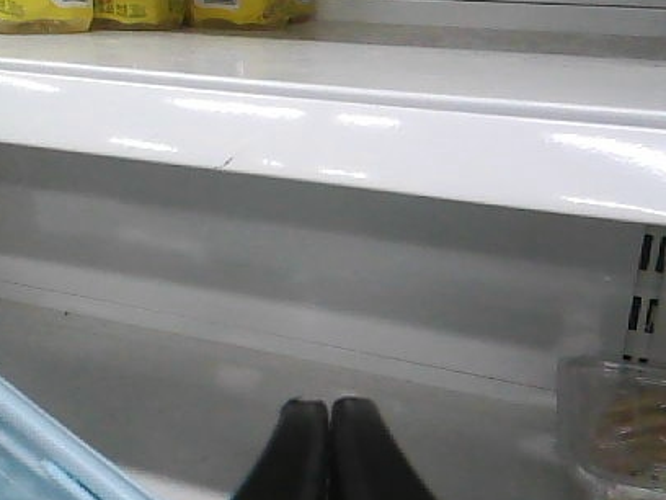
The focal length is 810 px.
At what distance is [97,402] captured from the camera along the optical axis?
660 mm

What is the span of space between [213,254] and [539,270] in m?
0.290

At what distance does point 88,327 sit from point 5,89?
0.502 metres

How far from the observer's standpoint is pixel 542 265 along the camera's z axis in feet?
2.040

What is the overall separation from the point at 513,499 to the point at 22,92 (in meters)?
0.408

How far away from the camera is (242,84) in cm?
29.2

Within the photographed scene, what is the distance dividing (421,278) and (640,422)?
225 mm

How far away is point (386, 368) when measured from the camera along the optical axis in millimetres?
699

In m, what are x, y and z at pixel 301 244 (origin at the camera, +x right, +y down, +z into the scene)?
(-0.028, -0.005, 0.696)

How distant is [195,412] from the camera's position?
2.128 ft

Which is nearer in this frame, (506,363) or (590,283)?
(590,283)

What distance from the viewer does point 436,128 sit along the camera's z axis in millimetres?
262

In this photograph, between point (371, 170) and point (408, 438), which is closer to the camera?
point (371, 170)

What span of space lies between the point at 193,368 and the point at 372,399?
16.5 centimetres

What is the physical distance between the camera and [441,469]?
0.580m

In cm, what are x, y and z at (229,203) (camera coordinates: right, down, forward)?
(-9.2, -4.1, 71.2)

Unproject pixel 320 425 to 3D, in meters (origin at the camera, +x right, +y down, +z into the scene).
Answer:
(-0.002, 0.023, 0.105)

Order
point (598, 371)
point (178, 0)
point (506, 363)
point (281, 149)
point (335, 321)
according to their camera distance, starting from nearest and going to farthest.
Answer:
1. point (281, 149)
2. point (178, 0)
3. point (598, 371)
4. point (506, 363)
5. point (335, 321)

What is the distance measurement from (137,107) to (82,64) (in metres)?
0.038

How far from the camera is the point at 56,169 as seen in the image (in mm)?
774

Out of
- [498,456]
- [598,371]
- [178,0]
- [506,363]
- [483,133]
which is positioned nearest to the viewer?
[483,133]

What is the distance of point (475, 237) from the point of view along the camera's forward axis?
0.635 m

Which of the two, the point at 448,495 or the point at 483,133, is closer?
the point at 483,133
